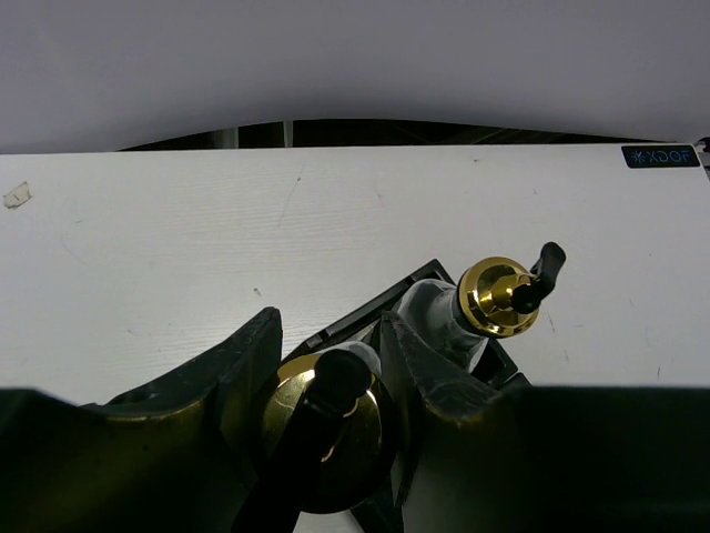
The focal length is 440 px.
Give me the depth of the point at (x=257, y=47). 41.5 cm
The point at (x=497, y=181) and the point at (x=661, y=43): distance? 20.6 cm
How far is the point at (x=661, y=43) from me, looking through this camera? 44.3 cm
depth of the point at (x=336, y=189) 49.2 cm
What's the depth to the point at (x=497, y=181)? 52.3 cm
Give me the range from the camera to the point at (x=582, y=243). 51.0 cm
Please report the distance between the lens and the point at (x=497, y=207). 51.1 cm
